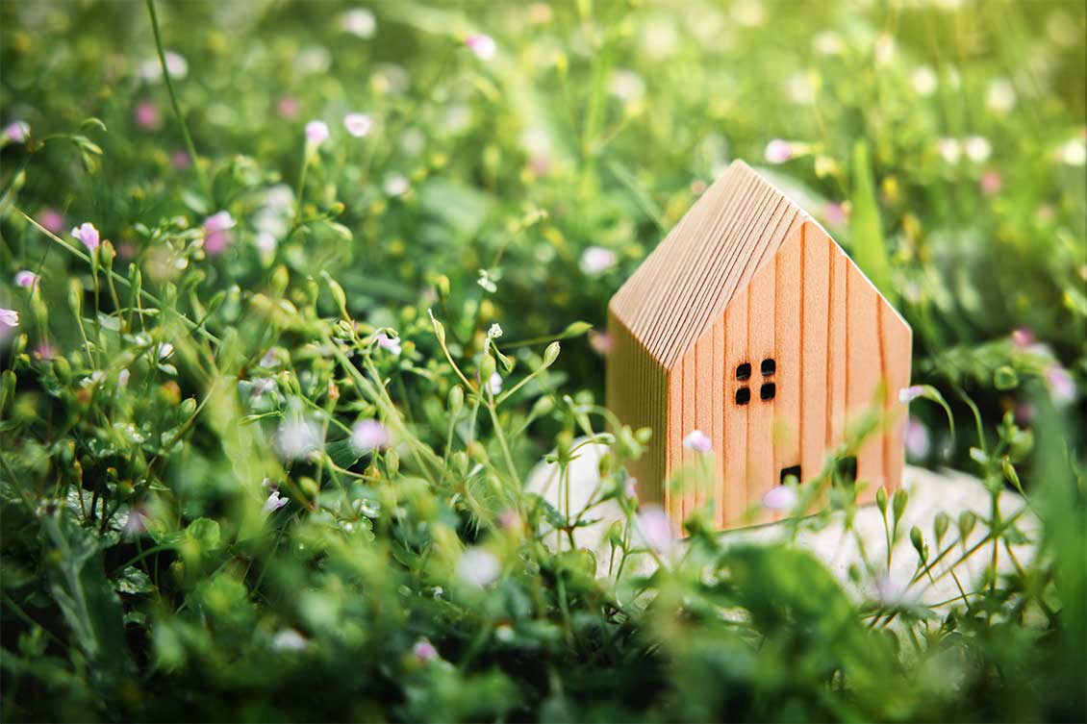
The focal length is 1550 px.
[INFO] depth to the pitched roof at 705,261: 11.0 inches.
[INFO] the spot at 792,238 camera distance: 10.5 inches.
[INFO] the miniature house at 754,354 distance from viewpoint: 10.8 inches.
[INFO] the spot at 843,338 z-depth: 11.1 inches.
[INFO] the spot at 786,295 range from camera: 10.7 inches.
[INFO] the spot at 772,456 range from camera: 11.3 inches.
